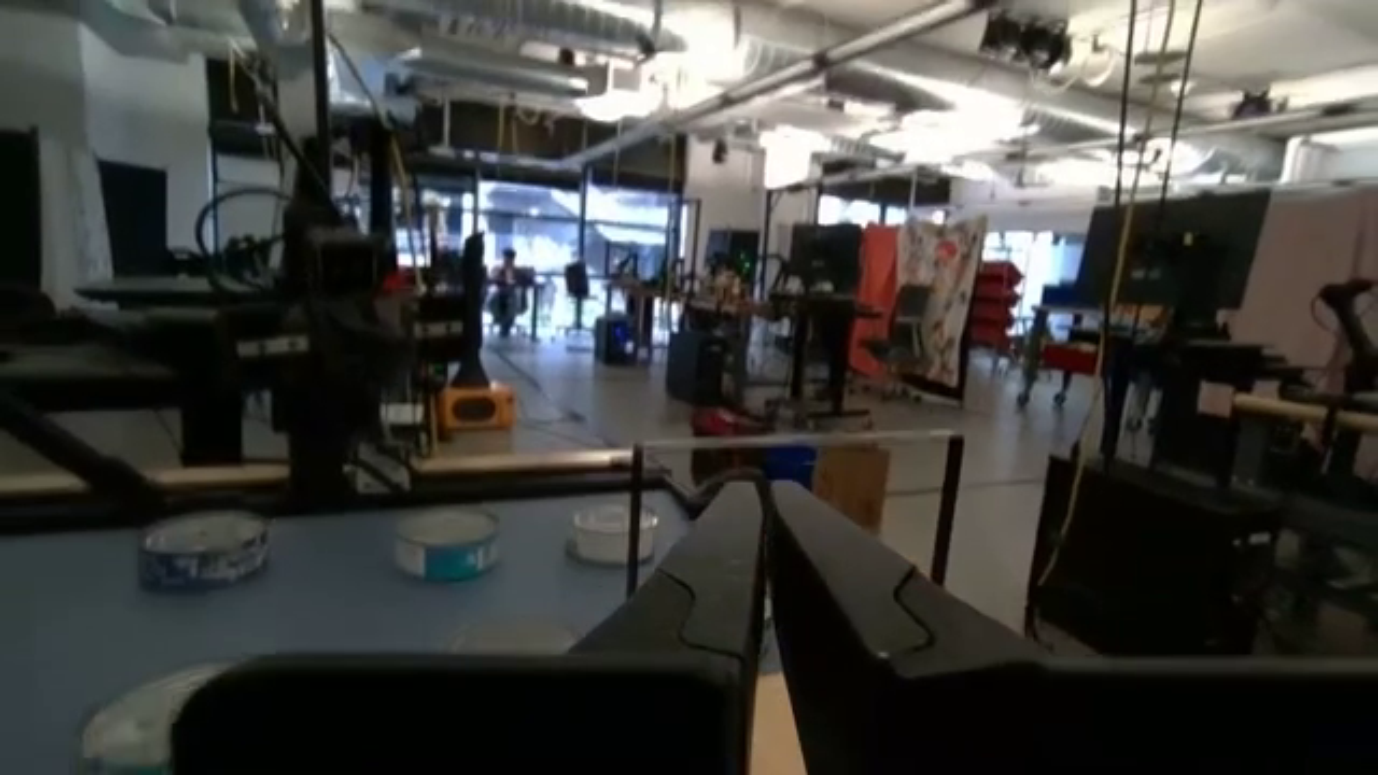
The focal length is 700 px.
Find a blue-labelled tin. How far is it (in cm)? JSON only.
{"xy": [446, 537], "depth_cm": 57.3}
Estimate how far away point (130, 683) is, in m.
0.41
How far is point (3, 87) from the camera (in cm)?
401.3
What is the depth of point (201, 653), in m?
0.44
